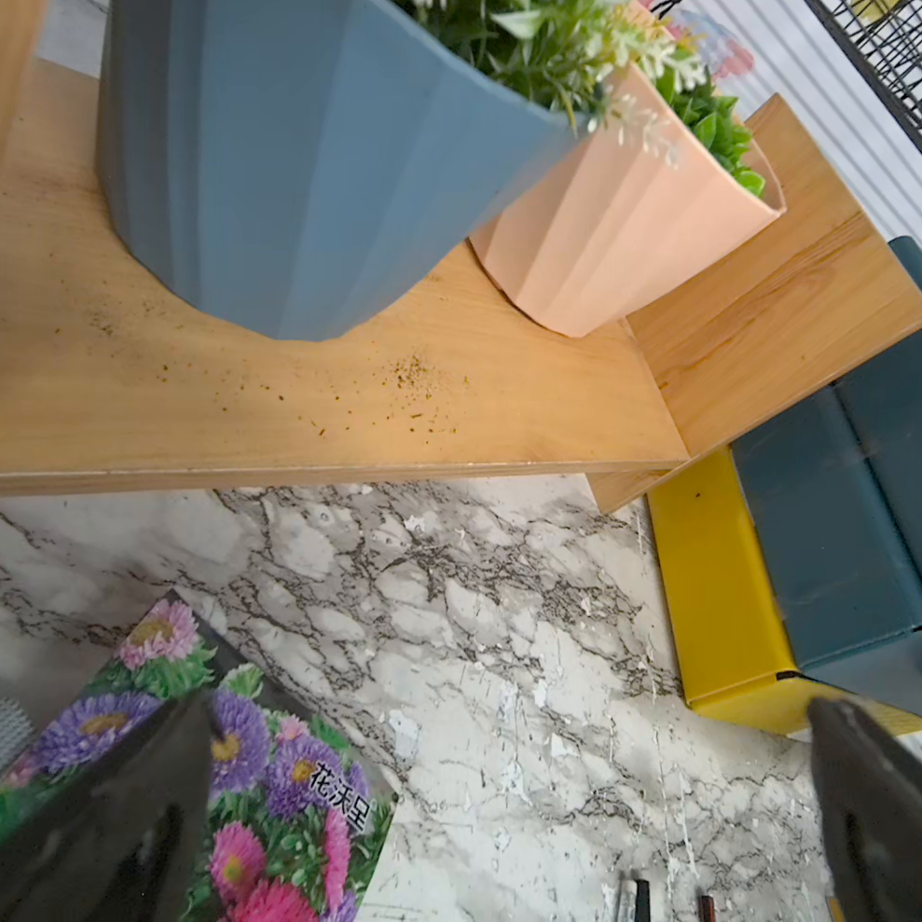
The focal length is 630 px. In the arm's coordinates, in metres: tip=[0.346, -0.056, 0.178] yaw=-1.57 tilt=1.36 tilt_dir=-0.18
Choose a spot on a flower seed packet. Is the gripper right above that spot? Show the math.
Flower seed packet: pixel (302, 807)
Where the gripper would land: (144, 902)
Gap right in the picture ≈ 0.035 m
Gap up in the picture ≈ 0.025 m
Picture right, in the arm's axes = (cos(yaw), sin(yaw)) = (cos(-1.57), sin(-1.57)) = (0.001, -1.000)
Picture up, in the arm's axes = (-sin(yaw), cos(yaw)) = (1.000, 0.001)
Move = gap right * picture right + gap up * picture up = 0.035 * (0.001, -1.000) + 0.025 * (1.000, 0.001) = (0.025, -0.035) m
Goal = tip + move = (0.346, -0.056) + (0.025, -0.035) = (0.371, -0.091) m
Length of the move = sqrt(0.025^2 + (-0.035)^2) = 0.043 m
Lined up (within 0.02 m)? 0.043 >= 0.02, so no
